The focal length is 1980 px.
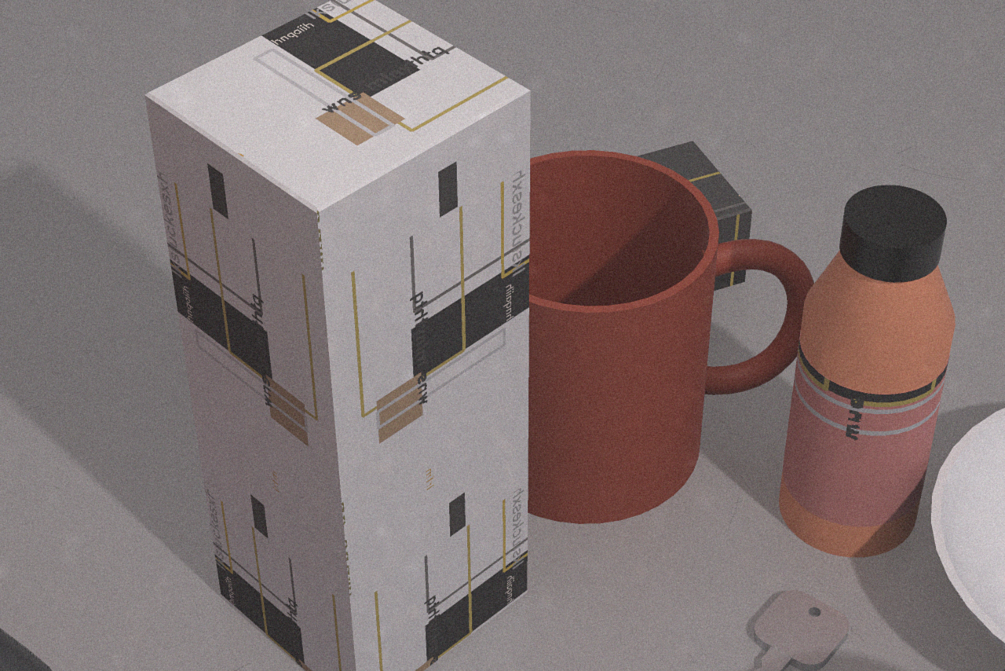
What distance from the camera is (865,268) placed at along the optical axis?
58.0 cm

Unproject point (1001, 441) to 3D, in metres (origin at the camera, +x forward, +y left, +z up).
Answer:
(0.651, -0.164, -0.035)

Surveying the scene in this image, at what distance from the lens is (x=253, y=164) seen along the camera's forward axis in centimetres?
48.2

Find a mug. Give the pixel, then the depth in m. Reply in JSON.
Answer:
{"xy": [636, 353], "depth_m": 0.612}

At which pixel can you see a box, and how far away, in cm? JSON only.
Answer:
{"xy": [355, 330], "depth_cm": 50.3}

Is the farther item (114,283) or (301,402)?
(114,283)

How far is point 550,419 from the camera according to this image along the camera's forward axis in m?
0.631

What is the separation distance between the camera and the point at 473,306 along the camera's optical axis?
1.757 ft

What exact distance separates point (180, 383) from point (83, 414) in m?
0.036

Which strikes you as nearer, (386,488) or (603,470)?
(386,488)

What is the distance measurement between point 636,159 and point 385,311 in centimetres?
17.2

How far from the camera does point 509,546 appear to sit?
2.017 feet

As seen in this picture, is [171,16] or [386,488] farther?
[171,16]

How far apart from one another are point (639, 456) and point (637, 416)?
0.062ft

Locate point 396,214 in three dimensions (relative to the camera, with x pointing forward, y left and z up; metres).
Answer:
(0.492, 0.026, 0.030)

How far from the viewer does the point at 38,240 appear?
2.535 ft

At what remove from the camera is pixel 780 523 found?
0.660m

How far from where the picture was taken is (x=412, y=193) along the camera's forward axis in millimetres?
492

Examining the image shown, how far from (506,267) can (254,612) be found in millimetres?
157
